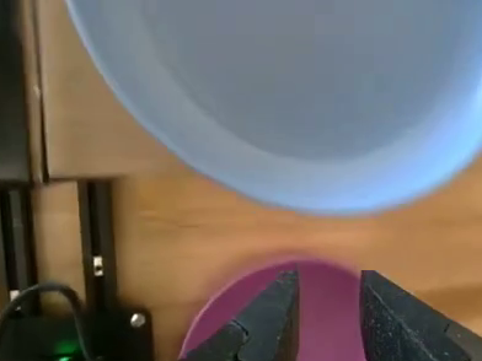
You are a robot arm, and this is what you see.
[request] how far from the light blue plate at column 295, row 81 are the gripper tips right now
[reply] ~0.118 m
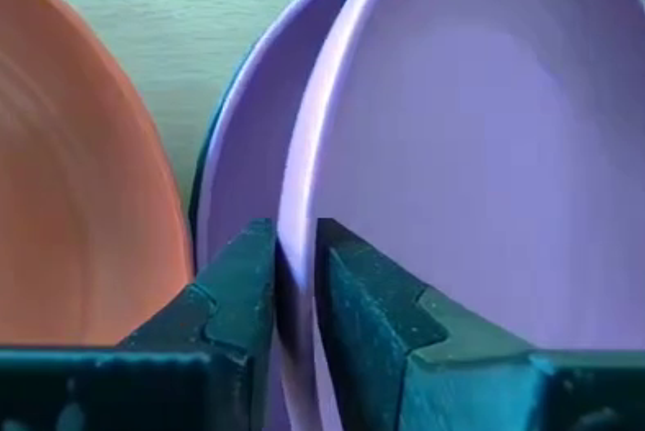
[request] how far from the purple plates at column 511, row 130 are the gripper tips right now
[reply] ~0.098 m
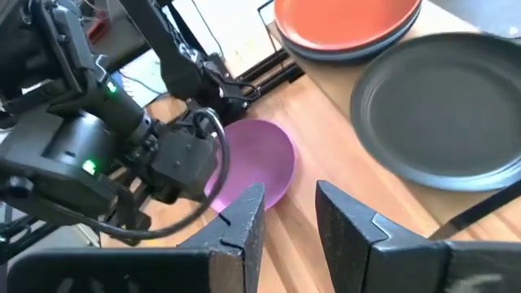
[request] how far from the purple plate at column 265, row 159 are the gripper tips right now
[reply] ~0.405 m
